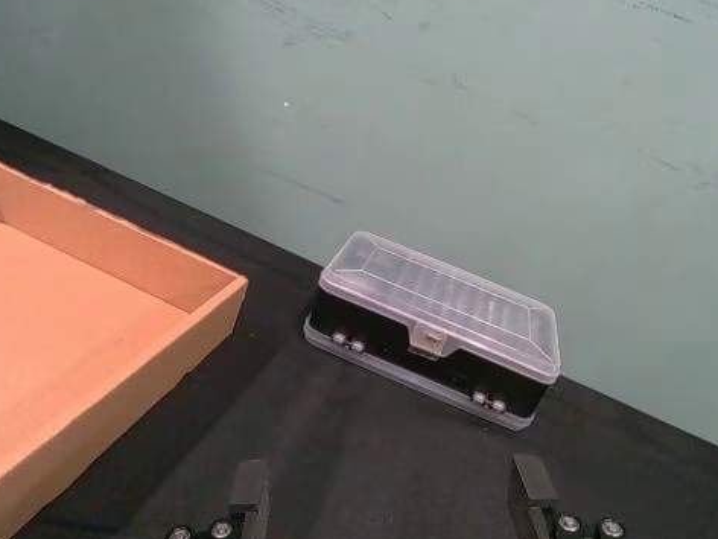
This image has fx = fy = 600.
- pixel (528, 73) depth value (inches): 24.8
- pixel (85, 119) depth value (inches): 32.6
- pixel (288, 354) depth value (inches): 14.6
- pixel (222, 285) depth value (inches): 14.1
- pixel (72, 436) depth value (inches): 8.9
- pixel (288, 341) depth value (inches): 15.0
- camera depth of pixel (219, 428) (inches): 11.7
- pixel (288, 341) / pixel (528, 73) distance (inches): 16.5
